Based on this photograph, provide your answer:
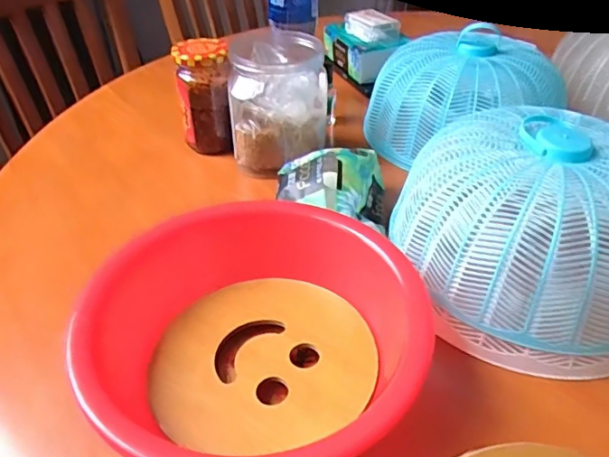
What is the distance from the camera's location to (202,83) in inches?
23.47

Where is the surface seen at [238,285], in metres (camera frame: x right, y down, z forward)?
(-0.056, 0.049, 0.447)

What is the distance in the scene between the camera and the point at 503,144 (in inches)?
16.98

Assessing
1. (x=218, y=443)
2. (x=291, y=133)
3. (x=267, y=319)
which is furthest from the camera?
(x=291, y=133)

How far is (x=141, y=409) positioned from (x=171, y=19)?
1031mm

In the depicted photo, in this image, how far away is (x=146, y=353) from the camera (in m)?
0.387

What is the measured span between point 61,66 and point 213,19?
1.388 feet

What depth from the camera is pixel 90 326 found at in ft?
1.157

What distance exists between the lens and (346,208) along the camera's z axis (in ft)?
1.526

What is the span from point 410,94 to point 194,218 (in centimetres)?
31.0

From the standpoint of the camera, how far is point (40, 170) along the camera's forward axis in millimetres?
611

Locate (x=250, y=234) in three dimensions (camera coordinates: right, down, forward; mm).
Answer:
(-45, 5, 446)

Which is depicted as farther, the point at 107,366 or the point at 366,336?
the point at 366,336

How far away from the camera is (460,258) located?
0.394 meters

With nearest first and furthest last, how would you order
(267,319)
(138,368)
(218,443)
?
(218,443) → (138,368) → (267,319)

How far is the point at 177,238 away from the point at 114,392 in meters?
0.125

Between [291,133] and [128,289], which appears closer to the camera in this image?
[128,289]

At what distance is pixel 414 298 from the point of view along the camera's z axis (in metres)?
0.354

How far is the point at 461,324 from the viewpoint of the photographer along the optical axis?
40.8cm

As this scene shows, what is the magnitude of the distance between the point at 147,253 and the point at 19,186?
280 millimetres

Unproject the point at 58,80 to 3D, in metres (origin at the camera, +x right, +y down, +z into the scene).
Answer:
(-0.478, -0.287, 1.026)

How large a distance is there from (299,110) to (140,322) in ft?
0.956

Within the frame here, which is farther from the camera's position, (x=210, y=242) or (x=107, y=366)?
(x=210, y=242)
